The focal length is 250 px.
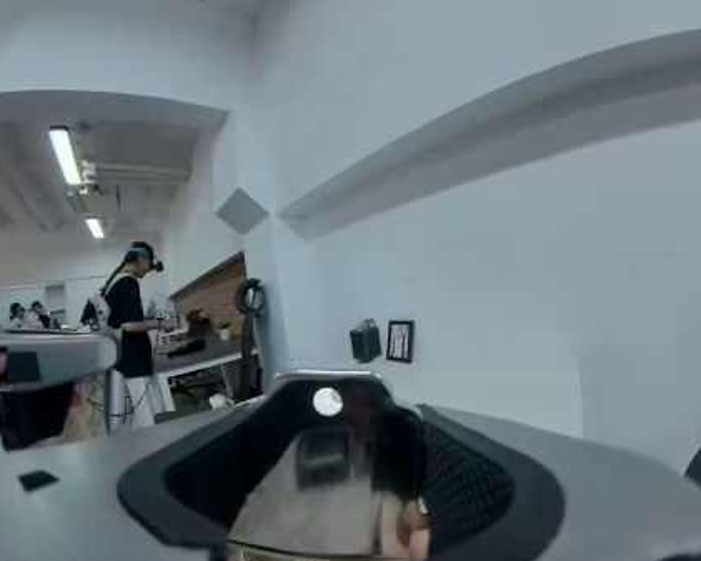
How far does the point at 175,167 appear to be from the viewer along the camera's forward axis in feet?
8.582

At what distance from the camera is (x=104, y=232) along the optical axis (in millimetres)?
3575

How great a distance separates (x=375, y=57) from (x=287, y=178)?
643 mm

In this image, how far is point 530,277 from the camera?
63.4 centimetres

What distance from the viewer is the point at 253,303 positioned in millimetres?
1248

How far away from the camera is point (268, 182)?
1.207 meters

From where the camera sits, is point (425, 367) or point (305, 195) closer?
point (425, 367)

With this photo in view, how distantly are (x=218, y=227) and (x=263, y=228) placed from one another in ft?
3.223

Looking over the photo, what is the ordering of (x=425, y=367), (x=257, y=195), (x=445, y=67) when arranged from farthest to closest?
(x=257, y=195) > (x=425, y=367) > (x=445, y=67)

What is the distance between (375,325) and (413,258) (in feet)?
1.077

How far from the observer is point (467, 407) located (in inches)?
30.88

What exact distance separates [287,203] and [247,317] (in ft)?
1.950

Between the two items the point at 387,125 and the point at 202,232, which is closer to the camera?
the point at 387,125

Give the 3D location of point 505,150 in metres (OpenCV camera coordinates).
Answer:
(0.455, -0.378, 0.634)

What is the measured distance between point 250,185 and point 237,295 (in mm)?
553

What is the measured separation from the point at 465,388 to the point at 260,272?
1120mm

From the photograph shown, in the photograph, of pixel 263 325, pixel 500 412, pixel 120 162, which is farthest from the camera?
pixel 120 162

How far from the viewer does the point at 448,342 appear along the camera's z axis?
826mm

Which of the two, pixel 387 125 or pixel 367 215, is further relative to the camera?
pixel 367 215

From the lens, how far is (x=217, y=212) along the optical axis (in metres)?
1.340

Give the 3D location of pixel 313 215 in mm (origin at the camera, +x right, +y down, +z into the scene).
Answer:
(-185, -334, 1255)

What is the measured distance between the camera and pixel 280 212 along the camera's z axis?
1.198 meters

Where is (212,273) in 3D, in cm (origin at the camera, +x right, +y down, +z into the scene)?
(-139.8, -7.3, 233.2)
